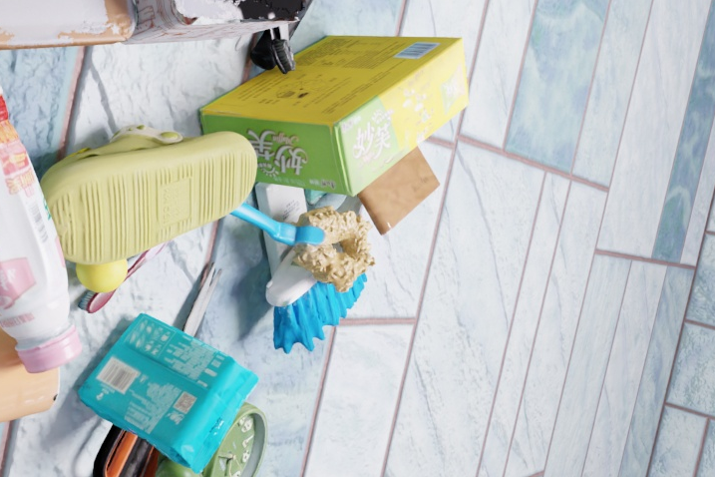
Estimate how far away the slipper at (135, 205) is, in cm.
71.6
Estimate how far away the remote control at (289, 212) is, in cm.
93.0
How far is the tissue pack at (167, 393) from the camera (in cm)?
74.9
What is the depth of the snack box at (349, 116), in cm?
83.7
